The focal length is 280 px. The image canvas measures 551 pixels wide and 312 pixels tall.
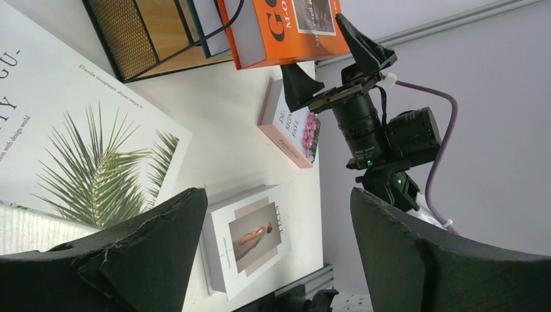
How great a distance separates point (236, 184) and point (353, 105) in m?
0.301

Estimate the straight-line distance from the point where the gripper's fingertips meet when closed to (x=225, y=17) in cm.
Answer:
21.8

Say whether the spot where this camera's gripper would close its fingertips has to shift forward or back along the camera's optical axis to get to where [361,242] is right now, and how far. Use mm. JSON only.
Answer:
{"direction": "back", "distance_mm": 22}

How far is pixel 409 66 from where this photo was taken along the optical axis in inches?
33.09

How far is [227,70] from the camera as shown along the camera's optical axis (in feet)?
1.954

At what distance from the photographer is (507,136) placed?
702mm

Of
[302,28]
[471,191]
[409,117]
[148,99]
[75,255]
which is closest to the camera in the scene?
[75,255]

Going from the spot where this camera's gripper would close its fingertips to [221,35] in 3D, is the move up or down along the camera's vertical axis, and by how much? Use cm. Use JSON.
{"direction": "up", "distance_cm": 14.9}

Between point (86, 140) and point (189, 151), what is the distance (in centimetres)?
18.4

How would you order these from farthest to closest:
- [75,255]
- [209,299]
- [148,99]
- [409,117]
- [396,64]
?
[396,64] > [209,299] > [148,99] > [409,117] > [75,255]

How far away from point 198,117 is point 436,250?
0.493 m

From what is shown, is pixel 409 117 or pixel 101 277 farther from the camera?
pixel 409 117

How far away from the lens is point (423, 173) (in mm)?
789

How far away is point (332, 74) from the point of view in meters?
0.991

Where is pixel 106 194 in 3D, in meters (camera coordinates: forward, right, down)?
(0.330, -0.204, 0.041)

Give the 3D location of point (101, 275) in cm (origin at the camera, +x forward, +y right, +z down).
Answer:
(6.4, -4.1, 2.7)

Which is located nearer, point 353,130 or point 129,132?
point 129,132

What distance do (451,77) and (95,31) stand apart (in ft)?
2.740

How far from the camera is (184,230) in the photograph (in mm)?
118

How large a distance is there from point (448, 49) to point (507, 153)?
1.062ft

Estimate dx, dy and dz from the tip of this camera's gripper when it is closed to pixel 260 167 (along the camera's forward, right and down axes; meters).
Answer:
(0.506, -0.042, 0.000)

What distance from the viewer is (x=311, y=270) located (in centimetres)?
81.1

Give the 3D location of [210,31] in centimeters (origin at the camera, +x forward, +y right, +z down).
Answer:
(29.7, -7.3, -13.5)

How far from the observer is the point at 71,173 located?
0.302 metres

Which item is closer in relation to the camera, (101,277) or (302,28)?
(101,277)

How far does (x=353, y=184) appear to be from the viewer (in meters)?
0.896

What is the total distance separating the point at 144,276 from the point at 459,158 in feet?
2.799
